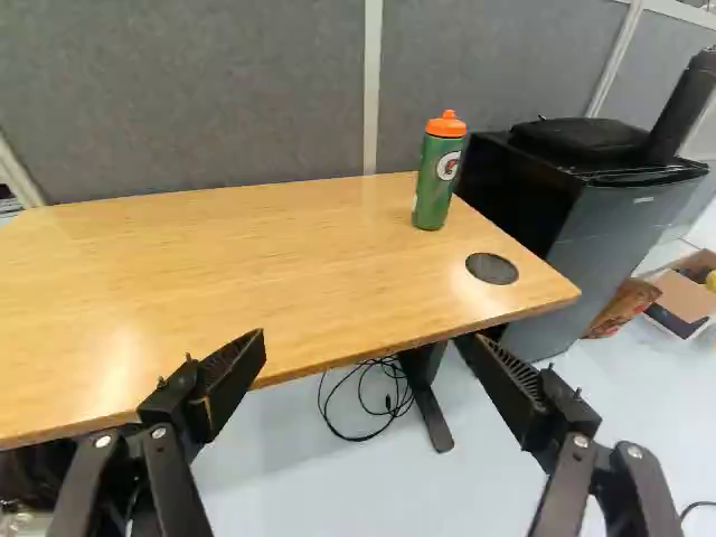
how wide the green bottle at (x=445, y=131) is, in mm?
approximately 71 mm
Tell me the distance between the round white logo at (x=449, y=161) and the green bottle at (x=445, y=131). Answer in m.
approximately 0.052 m
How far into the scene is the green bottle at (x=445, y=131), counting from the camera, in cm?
approximately 45.9 cm
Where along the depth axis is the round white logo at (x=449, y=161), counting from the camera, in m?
approximately 0.490 m
